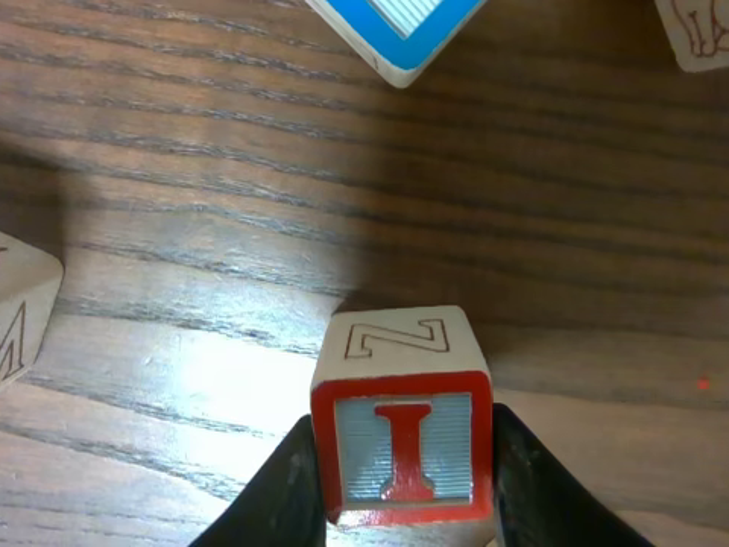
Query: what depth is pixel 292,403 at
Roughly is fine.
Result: 116 mm
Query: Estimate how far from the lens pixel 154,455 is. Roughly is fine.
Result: 122 mm
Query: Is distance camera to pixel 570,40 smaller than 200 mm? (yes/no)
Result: yes
